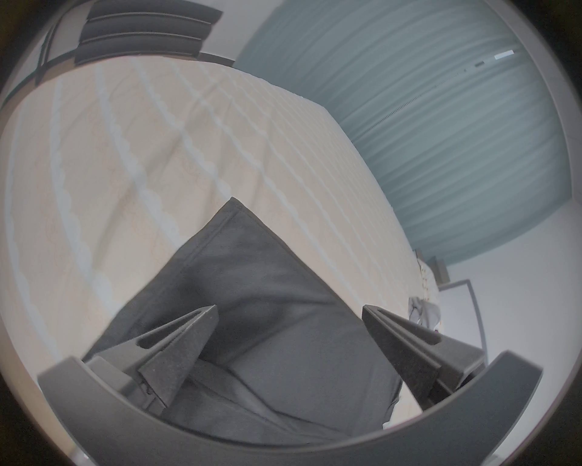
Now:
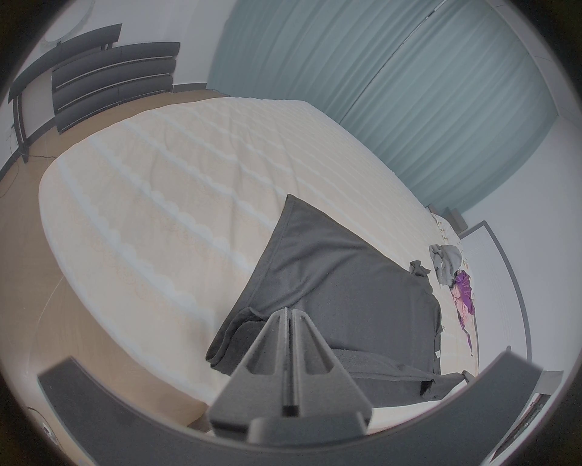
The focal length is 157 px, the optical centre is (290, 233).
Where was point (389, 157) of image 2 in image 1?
[390, 189]
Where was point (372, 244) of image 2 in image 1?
[344, 298]
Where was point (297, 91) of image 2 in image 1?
[319, 96]
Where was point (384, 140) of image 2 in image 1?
[391, 173]
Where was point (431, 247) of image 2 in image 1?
[411, 299]
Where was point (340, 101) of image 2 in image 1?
[359, 120]
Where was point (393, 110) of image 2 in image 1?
[410, 145]
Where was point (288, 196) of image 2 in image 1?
[231, 200]
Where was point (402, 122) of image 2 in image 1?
[415, 160]
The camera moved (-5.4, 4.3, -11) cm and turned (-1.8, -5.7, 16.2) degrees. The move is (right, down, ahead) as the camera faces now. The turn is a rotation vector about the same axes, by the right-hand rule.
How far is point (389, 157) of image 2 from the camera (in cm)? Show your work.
Same point in image 1: (390, 189)
Lens distortion: too large to triangulate
Depth by eye ≈ 127.2 cm
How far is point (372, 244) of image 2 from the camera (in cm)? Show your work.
Same point in image 1: (344, 298)
Lens distortion: too large to triangulate
Depth by eye ≈ 35.5 cm
